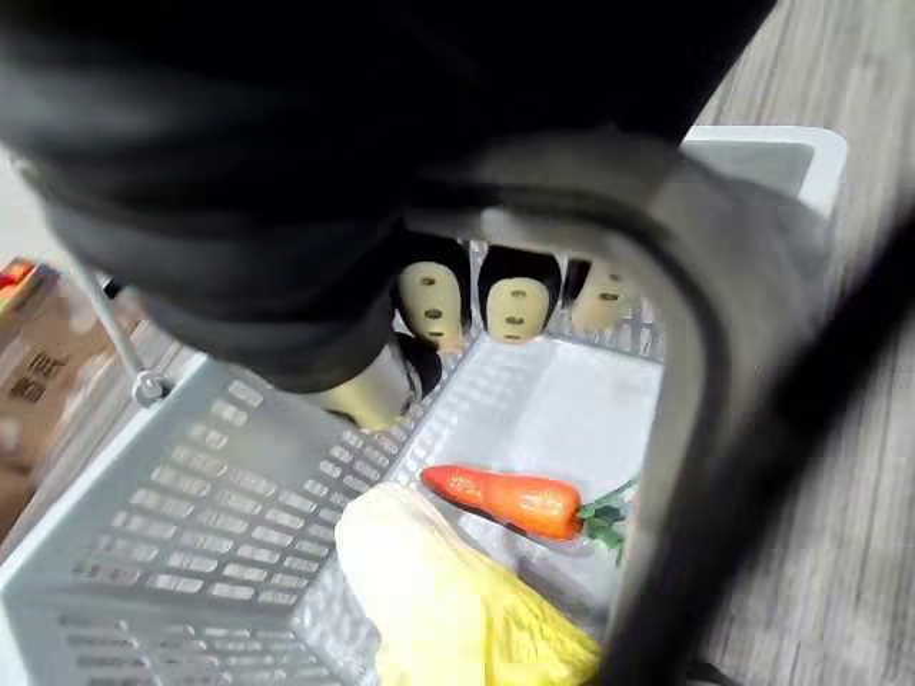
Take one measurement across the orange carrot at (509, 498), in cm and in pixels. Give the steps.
Physical size: about 12.2 cm
Edges: (422, 479), (579, 515)
Size in the image = sqrt((579 - 422)^2 + (515 - 479)^2) = 161 px
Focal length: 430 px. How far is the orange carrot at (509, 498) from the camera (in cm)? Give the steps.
Distance = focal length * physical size / size in the image = 430 * 12.2 / 161 = 32.6 cm
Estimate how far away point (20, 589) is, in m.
0.21
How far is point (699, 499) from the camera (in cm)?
6.5
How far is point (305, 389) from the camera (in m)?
0.09
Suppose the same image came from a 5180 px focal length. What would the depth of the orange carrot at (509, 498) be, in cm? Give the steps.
Distance = focal length * physical size / size in the image = 5180 * 12.2 / 161 = 392.5 cm
